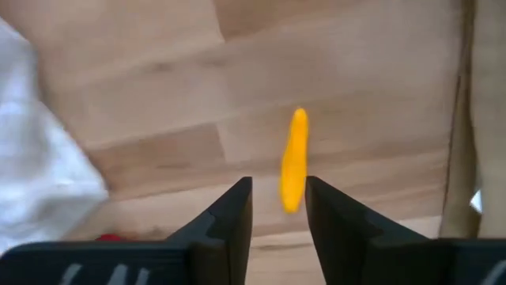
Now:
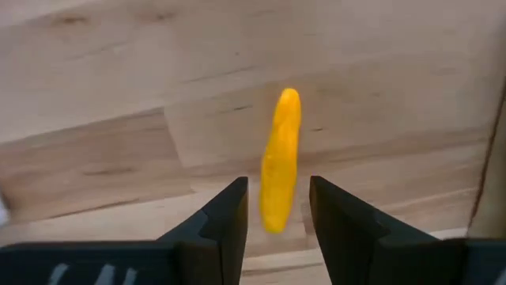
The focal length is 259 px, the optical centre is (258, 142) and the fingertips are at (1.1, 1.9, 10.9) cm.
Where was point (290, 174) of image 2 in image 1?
[301, 170]
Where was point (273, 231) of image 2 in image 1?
[290, 211]
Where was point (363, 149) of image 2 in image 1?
[356, 152]
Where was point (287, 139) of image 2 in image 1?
[299, 145]
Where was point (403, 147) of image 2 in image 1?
[385, 151]
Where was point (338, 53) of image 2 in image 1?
[337, 86]
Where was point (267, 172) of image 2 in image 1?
[285, 168]
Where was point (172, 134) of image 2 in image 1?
[220, 140]
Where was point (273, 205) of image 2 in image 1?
[289, 192]
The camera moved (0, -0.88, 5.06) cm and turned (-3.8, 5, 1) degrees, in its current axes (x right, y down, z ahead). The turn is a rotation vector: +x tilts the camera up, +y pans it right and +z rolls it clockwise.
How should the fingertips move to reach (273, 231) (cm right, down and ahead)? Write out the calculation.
In image 1: (290, 211)
Lens distortion: small
Without the rotation = (290, 211) rotated by (3.8, -5, -1) degrees = (268, 192)
Parallax in y = 192 - 231 = -39 px
Pixels from centre = 192 - 142 = 50 px
Depth = (focal length * move down - pixels from centre * move ahead) / parallax = (259 * (-0.88) - 50 * 5.06) / (-39) = (-227.92 - 253) / (-39) = -480.92 / (-39) = 12.3 cm
Right of the camera = (x - centre x) * depth / focal length = (273 - 258) * 12.3 / 259 = 0.7 cm
Down from the camera = (y - centre y) * depth / focal length = (231 - 142) * 12.3 / 259 = 4.2 cm
Offset = (right, down, depth) - fingertips = (0.7, 4.2, 12.3) - (1.1, 1.9, 10.9) = (-0.4, 2.3, 1.4) cm
Between the fingers? no
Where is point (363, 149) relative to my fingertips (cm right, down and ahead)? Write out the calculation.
In image 1: (356, 152)
Lens distortion: small
Without the rotation = (356, 152) rotated by (3.8, -5, -1) degrees = (331, 133)
Parallax in x = 331 - 363 = -32 px
Pixels from centre = 331 - 258 = 73 px
Depth = (focal length * move right - pixels from centre * move ahead) / parallax = (259 * 0 - 73 * 5.06) / (-32) = (0 - 369.38) / (-32) = -369.38 / (-32) = 11.5 cm
Right of the camera = (x - centre x) * depth / focal length = (363 - 258) * 11.5 / 259 = 4.7 cm
Down from the camera = (y - centre y) * depth / focal length = (149 - 142) * 11.5 / 259 = 0.3 cm
Offset = (right, down, depth) - fingertips = (4.7, 0.3, 11.5) - (1.1, 1.9, 10.9) = (3.6, -1.6, 0.6) cm
Between the fingers? maybe
